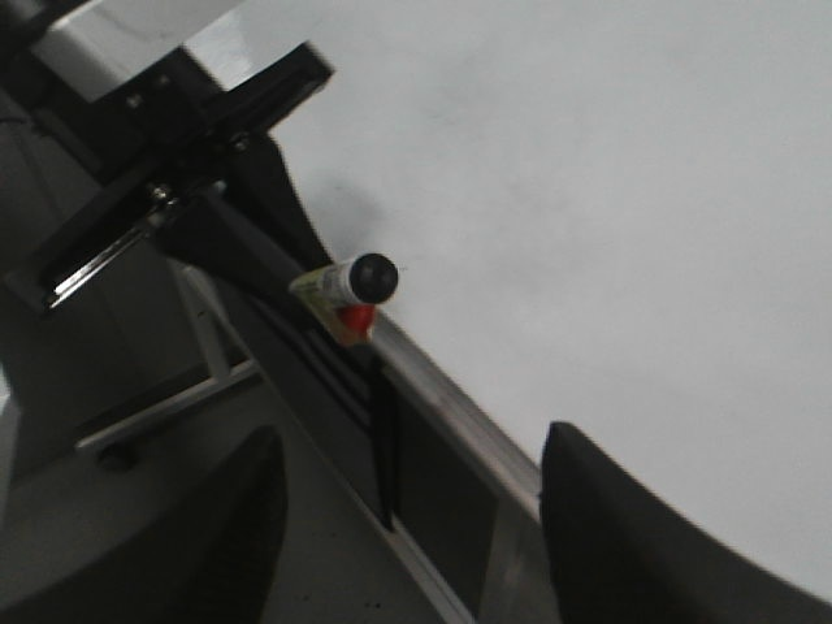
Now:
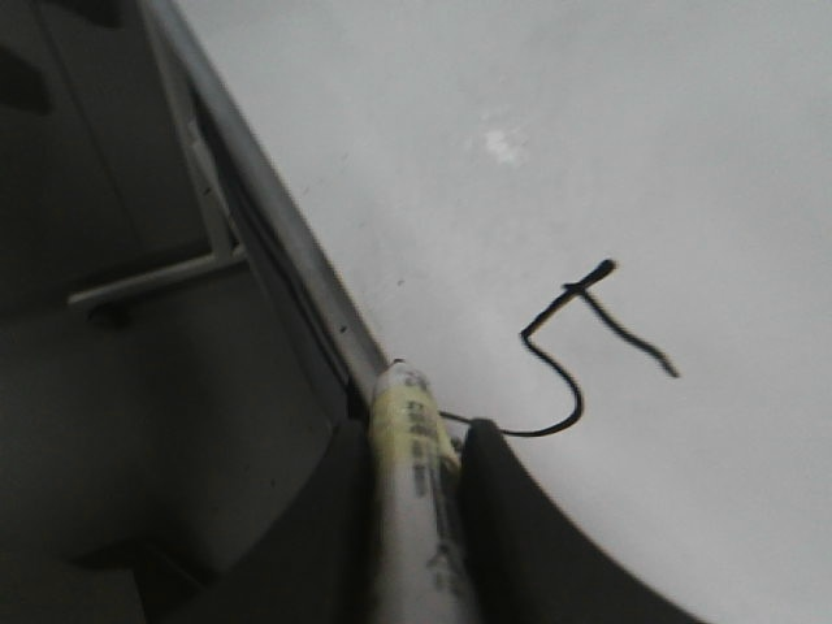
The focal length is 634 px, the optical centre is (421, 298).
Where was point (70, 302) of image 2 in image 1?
[79, 447]
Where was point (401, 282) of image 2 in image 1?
[403, 266]
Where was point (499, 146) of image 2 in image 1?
[460, 140]
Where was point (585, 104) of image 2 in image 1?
[518, 91]
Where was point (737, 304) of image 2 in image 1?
[662, 193]
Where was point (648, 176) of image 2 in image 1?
[576, 126]
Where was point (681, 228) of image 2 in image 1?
[609, 153]
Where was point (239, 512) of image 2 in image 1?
out of view
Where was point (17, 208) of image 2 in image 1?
[24, 360]
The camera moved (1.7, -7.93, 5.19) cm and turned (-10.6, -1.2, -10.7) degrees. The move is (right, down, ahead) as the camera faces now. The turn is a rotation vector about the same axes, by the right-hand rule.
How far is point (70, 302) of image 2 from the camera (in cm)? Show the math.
Match in image 1: (79, 447)
Lens distortion: small
Corrected for the turn = (79, 447) rotated by (10.6, 1.2, 10.7) degrees = (91, 264)
Parallax in y = 264 - 302 = -38 px
Pixels from centre = 264 - 298 = -34 px
Depth = (focal length · move down - pixels from centre · move ahead) / parallax = (634 · (-7.93) - (-34) · 5.19) / (-38) = (-5027.62 - (-176.46)) / (-38) = -4851.16 / (-38) = 127.7 cm
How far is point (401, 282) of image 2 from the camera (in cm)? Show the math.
Match in image 1: (403, 266)
Lens distortion: small
Corrected for the turn = (403, 266) rotated by (10.6, 1.2, 10.7) degrees = (434, 145)
Parallax in y = 145 - 282 = -137 px
Pixels from centre = 145 - 298 = -153 px
Depth = (focal length · move down - pixels from centre · move ahead) / parallax = (634 · (-7.93) - (-153) · 5.19) / (-137) = (-5027.62 - (-794.07)) / (-137) = -4233.55 / (-137) = 30.9 cm
